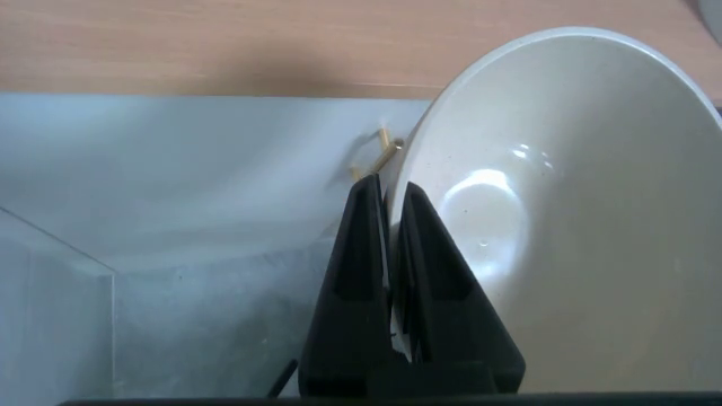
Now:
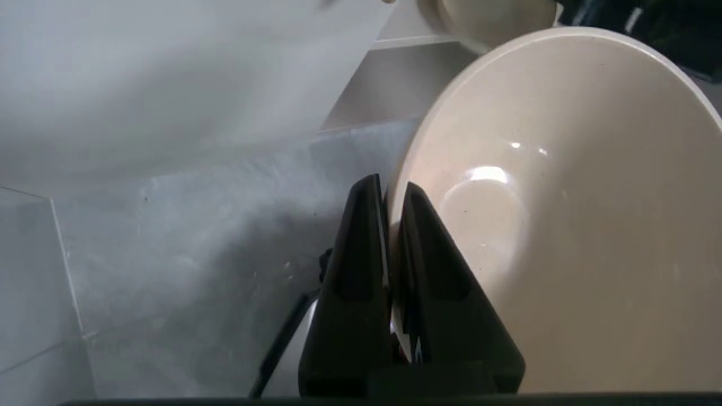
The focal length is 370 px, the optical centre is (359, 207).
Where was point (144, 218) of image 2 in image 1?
[177, 292]
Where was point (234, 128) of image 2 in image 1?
[261, 239]
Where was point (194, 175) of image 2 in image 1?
[219, 262]
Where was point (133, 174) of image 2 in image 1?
[181, 261]
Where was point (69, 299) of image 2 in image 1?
[110, 353]
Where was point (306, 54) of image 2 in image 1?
[315, 210]
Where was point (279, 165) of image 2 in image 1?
[284, 258]
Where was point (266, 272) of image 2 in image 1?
[264, 345]
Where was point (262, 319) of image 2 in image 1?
[255, 385]
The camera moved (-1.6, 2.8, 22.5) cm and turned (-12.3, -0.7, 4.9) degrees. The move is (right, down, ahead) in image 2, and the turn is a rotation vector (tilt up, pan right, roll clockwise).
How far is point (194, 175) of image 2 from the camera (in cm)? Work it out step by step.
Match in image 1: (219, 262)
Lens distortion: small
With the camera's turn undone = (219, 262) rotated by (12.3, 0.7, -4.9) degrees = (228, 194)
Parallax in x = 228 - 194 = 34 px
Pixels from centre = 228 - 359 = -131 px
Depth = (focal length * move right - pixels from centre * move ahead) / parallax = (370 * (-1.6) - (-131) * 22.5) / 34 = (-592 - (-2947.5)) / 34 = 2355.5 / 34 = 69.3 cm
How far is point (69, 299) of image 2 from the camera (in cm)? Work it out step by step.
Match in image 1: (110, 353)
Lens distortion: small
With the camera's turn undone = (110, 353) rotated by (12.3, 0.7, -4.9) degrees = (141, 285)
Parallax in x = 141 - 69 = 72 px
Pixels from centre = 141 - 359 = -218 px
Depth = (focal length * move right - pixels from centre * move ahead) / parallax = (370 * (-1.6) - (-218) * 22.5) / 72 = (-592 - (-4905)) / 72 = 4313 / 72 = 59.9 cm
